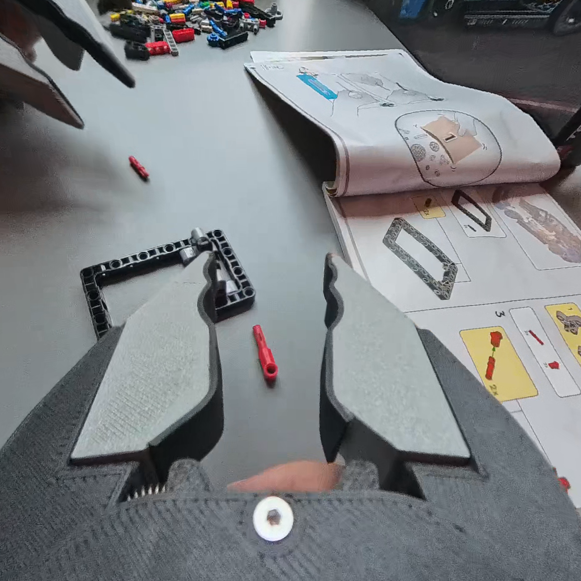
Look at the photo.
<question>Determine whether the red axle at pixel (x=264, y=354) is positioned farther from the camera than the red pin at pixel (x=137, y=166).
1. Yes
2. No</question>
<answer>2.</answer>
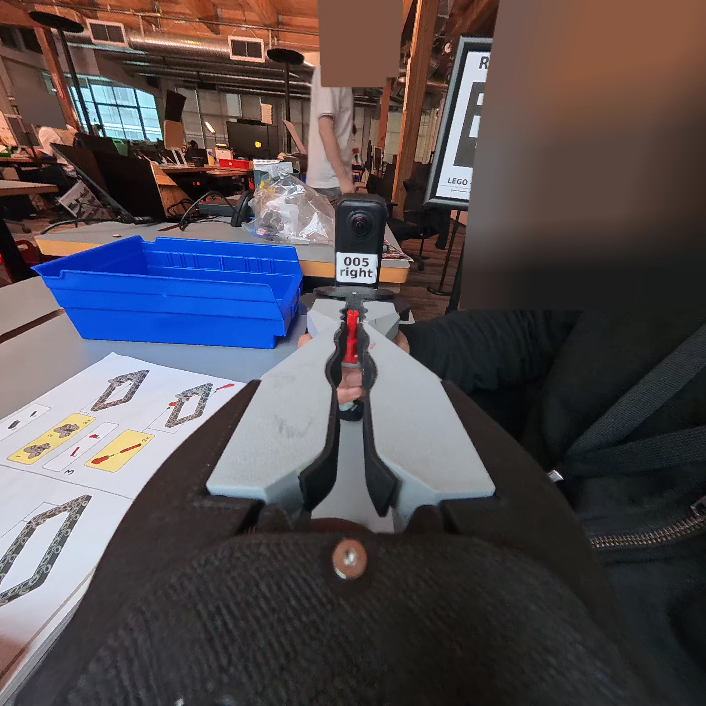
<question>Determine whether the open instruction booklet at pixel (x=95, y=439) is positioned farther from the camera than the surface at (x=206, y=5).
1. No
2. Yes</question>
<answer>1.</answer>
